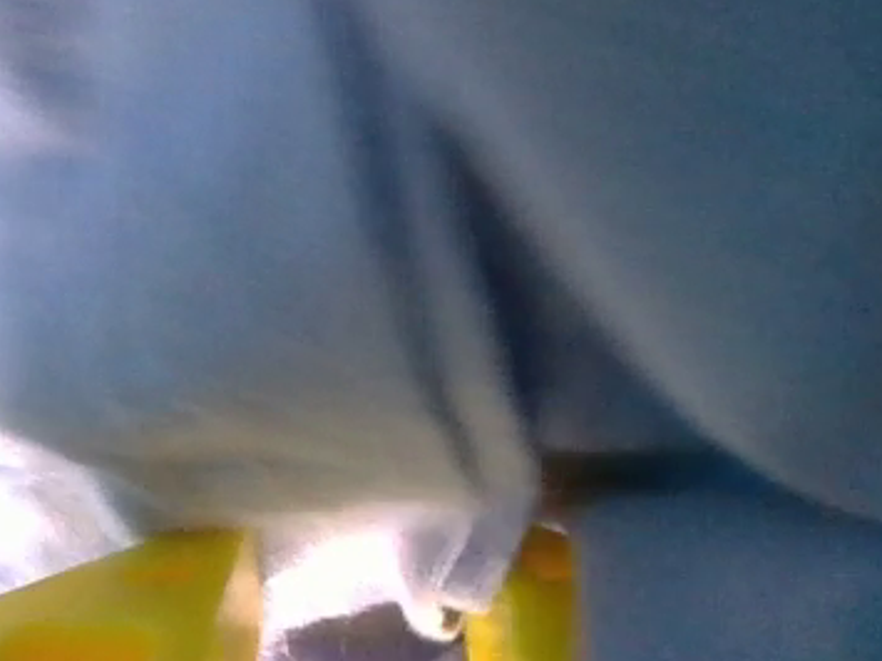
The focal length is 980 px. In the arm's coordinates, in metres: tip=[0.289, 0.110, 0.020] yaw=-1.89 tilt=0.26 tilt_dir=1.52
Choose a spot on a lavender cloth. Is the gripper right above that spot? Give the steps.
Lavender cloth: at (356, 592)
Spot straight below the gripper: (361, 565)
Error right in the image ≈ -0.001 m
Error up in the image ≈ -0.001 m
Image right, in the arm's axes = (cos(yaw), sin(yaw)) = (cos(-1.89), sin(-1.89)) = (-0.314, -0.949)
Image up, in the arm's axes = (-sin(yaw), cos(yaw)) = (0.949, -0.314)
Move = error right × image right + error up × image up = -0.001 × (-0.314, -0.949) + (-0.001) × (0.949, -0.314) = (-0.001, 0.001) m
Goal = tip + move = (0.289, 0.110) + (-0.001, 0.001) = (0.288, 0.111) m
Length of the move = √((-0.001)² + 0.001²) = 0.001 m
Lined up (within 0.02 m)? 0.001 < 0.02, so yes
